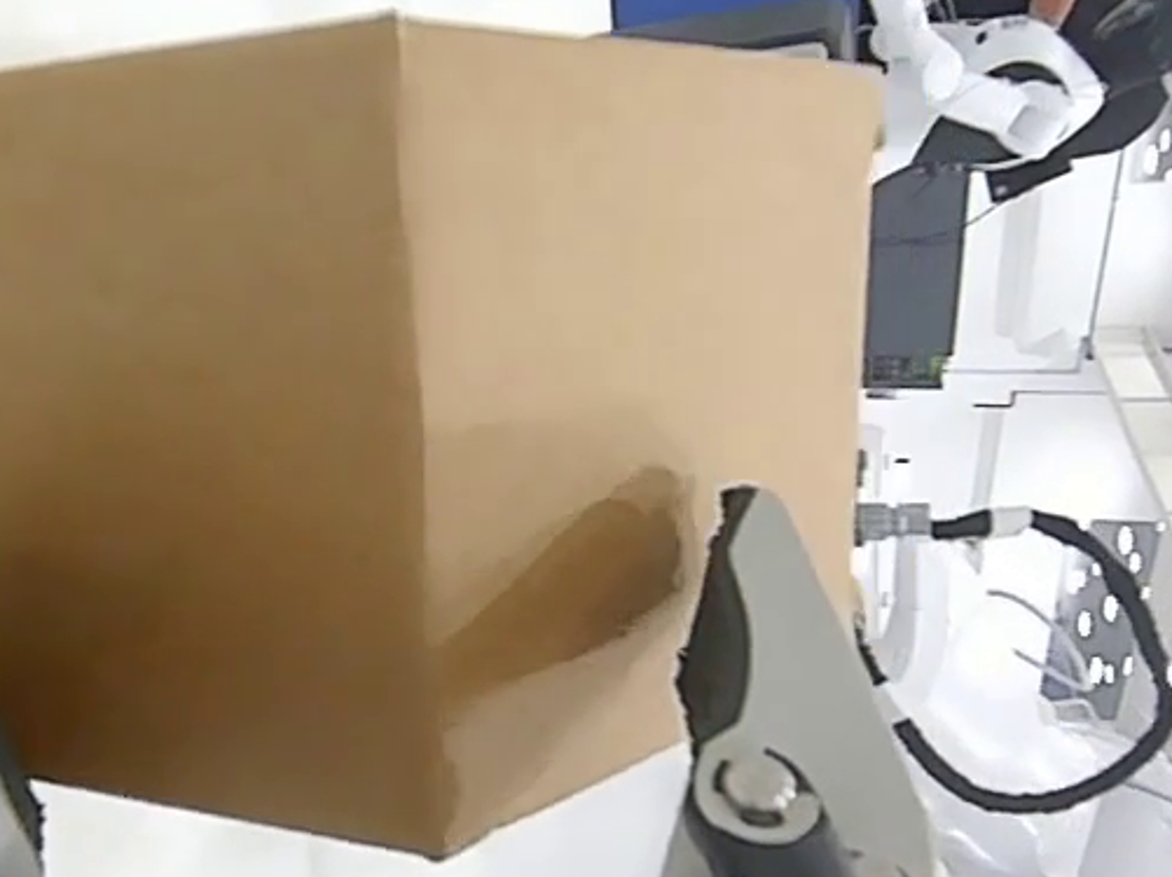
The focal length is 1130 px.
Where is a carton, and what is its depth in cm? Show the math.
Location: (279, 391)
Edges: (304, 28), (424, 857)
Apparent span = sqrt((424 - 304)^2 + (857 - 28)^2) = 838 px
Real span: about 7.9 cm
Distance from the camera = focal length * real span / apparent span = 1130 * 7.9 / 838 = 10.7 cm
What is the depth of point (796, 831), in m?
0.085
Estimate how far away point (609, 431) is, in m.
0.117
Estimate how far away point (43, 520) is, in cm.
11.9
